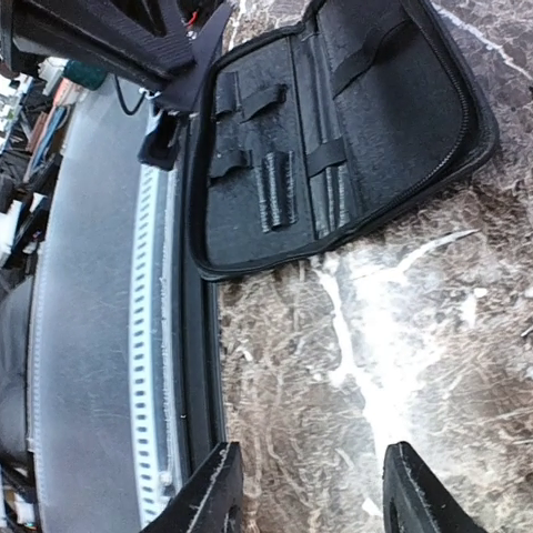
Which direction, left or right, would you tug the case at (348, 113) to get it nearer the middle of the image?
left
To set a cup down as far from the case at (348, 113) as possible, which side of the image should it go on, right or left?
left
